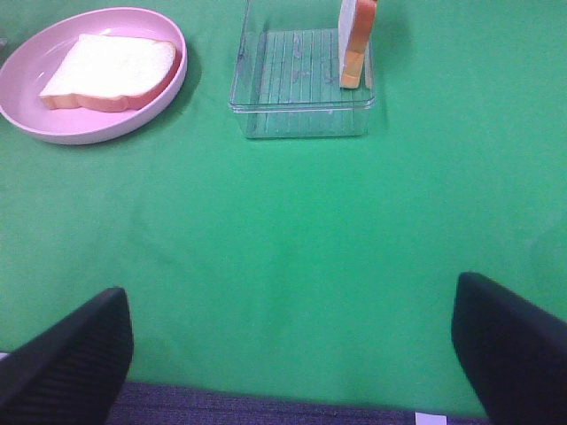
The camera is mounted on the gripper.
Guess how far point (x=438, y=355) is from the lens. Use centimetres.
30.4 cm
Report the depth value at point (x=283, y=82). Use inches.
18.6 in
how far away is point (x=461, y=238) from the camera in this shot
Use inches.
13.8 in
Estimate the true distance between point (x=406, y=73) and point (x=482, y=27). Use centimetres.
11.1 cm
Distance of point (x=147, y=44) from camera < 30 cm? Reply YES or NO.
NO
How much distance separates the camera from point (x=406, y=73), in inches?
18.3 in
